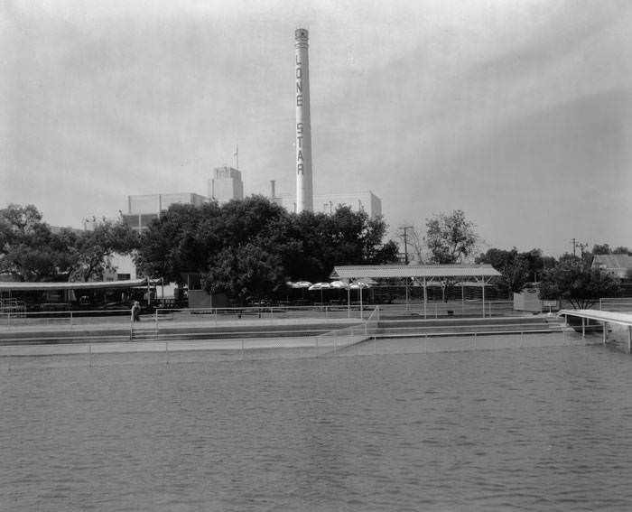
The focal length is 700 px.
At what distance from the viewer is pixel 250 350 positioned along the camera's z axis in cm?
2994

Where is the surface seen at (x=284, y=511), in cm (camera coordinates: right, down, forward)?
(-45, 367, 1002)

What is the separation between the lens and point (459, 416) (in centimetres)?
1594

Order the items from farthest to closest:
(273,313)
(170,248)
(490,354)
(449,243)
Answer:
(449,243) > (170,248) > (273,313) > (490,354)

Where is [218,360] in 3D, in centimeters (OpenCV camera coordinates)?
(-381, 407, 2711)

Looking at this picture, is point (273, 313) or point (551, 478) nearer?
point (551, 478)

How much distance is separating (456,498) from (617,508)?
7.38 feet

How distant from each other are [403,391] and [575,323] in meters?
22.7

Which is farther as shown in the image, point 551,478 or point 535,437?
point 535,437

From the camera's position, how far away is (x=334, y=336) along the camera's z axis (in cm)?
3020

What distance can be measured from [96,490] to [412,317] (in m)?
31.7

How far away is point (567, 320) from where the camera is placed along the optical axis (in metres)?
38.9

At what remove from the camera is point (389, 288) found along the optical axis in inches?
2477

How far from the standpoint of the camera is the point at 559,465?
472 inches

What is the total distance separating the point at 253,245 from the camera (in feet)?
178

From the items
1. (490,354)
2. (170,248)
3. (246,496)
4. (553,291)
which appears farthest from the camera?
(170,248)

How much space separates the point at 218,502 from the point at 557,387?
12165mm

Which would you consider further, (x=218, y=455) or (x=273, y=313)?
(x=273, y=313)

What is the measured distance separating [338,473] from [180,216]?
4881 cm

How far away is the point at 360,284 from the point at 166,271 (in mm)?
20955

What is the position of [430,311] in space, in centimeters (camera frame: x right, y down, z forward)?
(765, 369, 4669)

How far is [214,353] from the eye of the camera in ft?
96.0

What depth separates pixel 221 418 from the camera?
16297 mm
